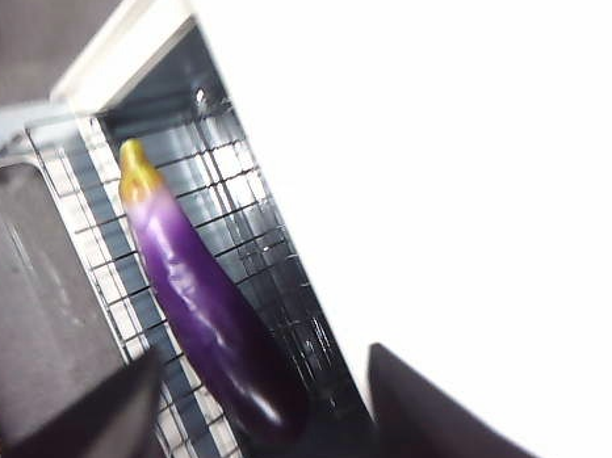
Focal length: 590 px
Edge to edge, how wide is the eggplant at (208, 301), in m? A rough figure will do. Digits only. 0.04
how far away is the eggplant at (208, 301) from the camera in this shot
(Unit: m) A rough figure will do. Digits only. 0.34
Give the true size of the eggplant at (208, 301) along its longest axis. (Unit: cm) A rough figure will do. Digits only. 18
